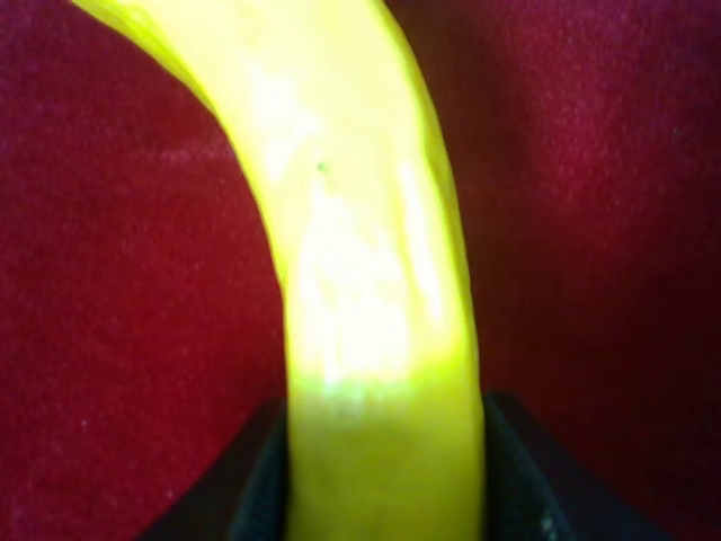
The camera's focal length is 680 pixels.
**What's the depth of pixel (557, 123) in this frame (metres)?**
Approximately 0.167 m

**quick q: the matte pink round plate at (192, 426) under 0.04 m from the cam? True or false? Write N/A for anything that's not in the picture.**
N/A

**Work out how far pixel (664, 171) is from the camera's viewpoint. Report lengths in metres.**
Approximately 0.161 m

